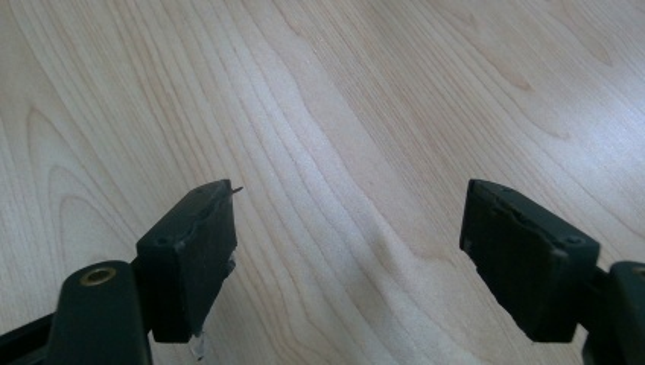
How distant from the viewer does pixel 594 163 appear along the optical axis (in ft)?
0.575

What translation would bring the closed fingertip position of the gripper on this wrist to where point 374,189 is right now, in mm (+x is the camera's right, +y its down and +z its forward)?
(16, -3, 44)

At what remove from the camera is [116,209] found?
0.460 ft

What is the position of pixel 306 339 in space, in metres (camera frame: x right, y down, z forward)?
(-0.006, 0.064, 0.134)

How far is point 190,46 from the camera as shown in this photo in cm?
16.7

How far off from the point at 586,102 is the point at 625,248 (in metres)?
0.082

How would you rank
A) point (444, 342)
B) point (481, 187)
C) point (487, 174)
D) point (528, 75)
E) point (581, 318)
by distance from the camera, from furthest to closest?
point (528, 75)
point (487, 174)
point (444, 342)
point (481, 187)
point (581, 318)

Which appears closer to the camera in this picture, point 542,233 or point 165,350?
point 542,233

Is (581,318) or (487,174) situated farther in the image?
(487,174)

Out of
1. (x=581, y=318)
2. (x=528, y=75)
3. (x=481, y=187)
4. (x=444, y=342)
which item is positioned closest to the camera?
(x=581, y=318)

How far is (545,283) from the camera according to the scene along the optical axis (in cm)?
6.8

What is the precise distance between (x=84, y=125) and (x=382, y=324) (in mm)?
159

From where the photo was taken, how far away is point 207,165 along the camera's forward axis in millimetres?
151

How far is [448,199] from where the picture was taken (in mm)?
159

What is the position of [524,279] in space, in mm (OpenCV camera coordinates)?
(46, 22, 75)

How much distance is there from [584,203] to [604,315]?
0.133m

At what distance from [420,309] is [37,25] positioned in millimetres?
226

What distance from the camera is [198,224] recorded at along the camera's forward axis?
72mm

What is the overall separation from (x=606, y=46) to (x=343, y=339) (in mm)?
231

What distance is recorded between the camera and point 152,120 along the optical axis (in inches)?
6.05

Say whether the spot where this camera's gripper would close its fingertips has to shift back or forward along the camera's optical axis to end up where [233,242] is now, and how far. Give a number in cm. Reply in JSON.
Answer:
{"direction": "back", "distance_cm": 1.8}

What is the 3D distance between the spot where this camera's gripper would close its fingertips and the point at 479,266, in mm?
44

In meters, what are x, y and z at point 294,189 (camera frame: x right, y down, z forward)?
(-0.013, 0.003, 0.152)

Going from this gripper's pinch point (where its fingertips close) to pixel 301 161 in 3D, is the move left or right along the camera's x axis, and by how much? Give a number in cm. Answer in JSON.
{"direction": "left", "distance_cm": 1.8}

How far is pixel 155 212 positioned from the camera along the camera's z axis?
0.142 m

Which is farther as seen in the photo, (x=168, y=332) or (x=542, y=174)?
(x=542, y=174)

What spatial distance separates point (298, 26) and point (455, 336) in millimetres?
170
